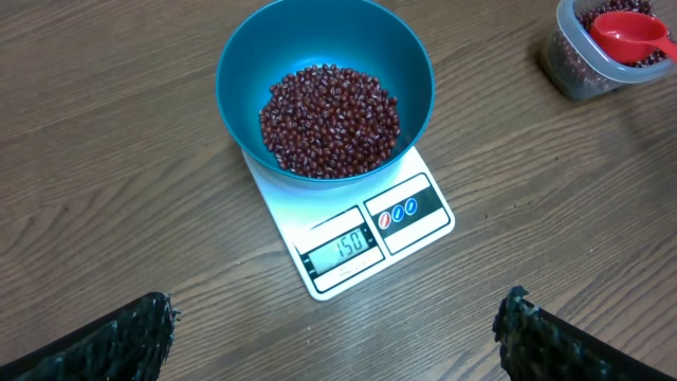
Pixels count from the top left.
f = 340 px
Prompt: Point (568, 284) — depth? Answer in cm. Tell me briefly.
Response: In this image, the depth of point (568, 284) is roughly 33.2cm.

Prompt: Please estimate how far point (24, 100) lies from point (397, 26). Answer in cm. Tell me briefly.
Response: A straight line from point (24, 100) to point (397, 26) would be 39.6cm long.

Prompt: Can you estimate how far the table near (128, 243) is from point (94, 294)? Answer in cm. Tell me briefly.
Response: A straight line from point (94, 294) to the table near (128, 243) would be 5.1cm long.

